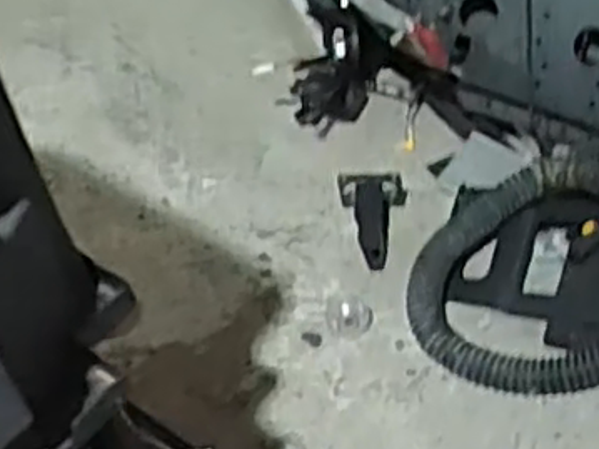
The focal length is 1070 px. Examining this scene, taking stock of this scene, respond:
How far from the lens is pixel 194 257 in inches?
44.80

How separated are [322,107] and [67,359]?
2.064ft

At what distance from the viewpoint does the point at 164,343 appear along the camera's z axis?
1085 mm

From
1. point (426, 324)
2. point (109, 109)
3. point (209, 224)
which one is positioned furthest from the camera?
point (109, 109)

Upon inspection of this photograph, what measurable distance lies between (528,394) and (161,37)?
26.63 inches

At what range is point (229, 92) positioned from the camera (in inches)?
50.71

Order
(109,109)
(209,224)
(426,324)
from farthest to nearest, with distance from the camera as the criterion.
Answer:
1. (109,109)
2. (209,224)
3. (426,324)

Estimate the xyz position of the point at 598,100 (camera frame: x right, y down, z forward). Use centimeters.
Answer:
(30.5, -12.6, 107.6)

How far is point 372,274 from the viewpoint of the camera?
43.18 inches

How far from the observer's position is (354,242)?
111.2cm

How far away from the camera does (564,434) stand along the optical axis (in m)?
0.951

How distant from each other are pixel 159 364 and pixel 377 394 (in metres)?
0.219

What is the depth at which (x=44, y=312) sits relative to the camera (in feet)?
1.959

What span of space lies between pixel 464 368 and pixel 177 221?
1.190 ft

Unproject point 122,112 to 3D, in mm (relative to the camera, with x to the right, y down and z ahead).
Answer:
(-210, -134, 1296)

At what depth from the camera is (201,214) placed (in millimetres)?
1181

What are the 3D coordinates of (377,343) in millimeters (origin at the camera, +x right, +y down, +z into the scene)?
(77, 116, 1048)

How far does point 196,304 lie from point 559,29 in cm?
46.4

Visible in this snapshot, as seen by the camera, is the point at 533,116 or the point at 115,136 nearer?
the point at 533,116

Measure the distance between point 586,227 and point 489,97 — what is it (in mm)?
194

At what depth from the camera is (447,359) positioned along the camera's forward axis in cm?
100.8

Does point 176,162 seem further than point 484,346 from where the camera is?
Yes

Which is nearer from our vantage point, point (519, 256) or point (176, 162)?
point (519, 256)
